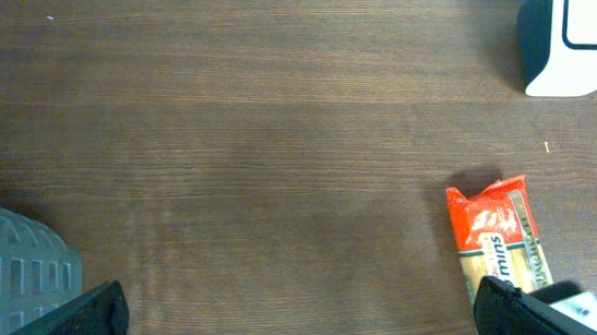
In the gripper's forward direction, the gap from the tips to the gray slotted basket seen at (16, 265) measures 4.3 inches.
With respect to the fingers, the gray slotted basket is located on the left.
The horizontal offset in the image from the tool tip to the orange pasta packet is 7.1 inches right.
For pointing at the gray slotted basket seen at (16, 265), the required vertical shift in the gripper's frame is down.
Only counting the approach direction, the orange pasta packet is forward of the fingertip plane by 8.1 inches.
